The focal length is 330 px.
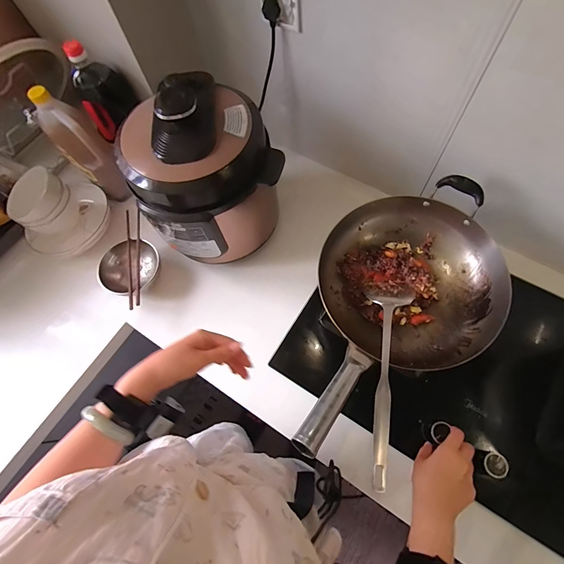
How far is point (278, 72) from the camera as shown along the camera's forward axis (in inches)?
26.53

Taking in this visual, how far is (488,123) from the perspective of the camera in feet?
1.840

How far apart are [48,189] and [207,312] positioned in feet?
1.403

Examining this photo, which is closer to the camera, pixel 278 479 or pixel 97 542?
pixel 97 542

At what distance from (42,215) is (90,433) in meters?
0.545

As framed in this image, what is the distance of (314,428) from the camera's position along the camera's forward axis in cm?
43.4

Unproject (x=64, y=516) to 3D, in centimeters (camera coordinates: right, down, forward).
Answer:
(-14.5, 15.6, 22.0)

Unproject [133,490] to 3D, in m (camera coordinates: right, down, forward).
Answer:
(-0.118, 0.167, 0.264)

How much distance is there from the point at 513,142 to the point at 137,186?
682 millimetres

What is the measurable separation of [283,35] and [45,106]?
0.500 m

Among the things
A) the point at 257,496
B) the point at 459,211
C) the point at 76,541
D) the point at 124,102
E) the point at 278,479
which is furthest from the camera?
the point at 124,102

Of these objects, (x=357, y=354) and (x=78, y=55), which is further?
(x=78, y=55)

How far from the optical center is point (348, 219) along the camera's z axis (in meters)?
0.602

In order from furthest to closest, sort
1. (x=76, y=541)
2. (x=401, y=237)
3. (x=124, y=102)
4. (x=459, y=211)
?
1. (x=124, y=102)
2. (x=401, y=237)
3. (x=459, y=211)
4. (x=76, y=541)

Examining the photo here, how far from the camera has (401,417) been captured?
0.724 metres

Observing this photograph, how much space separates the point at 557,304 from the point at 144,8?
1.052 m

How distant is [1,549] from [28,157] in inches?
42.02

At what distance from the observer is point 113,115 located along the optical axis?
0.748 metres

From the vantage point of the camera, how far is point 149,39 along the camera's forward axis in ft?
2.332

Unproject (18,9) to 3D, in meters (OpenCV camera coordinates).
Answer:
(-0.637, -0.661, 0.797)

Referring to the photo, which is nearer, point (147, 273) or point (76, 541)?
point (76, 541)

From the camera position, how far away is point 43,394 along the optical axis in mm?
1117

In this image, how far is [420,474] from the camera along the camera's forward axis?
1.594ft
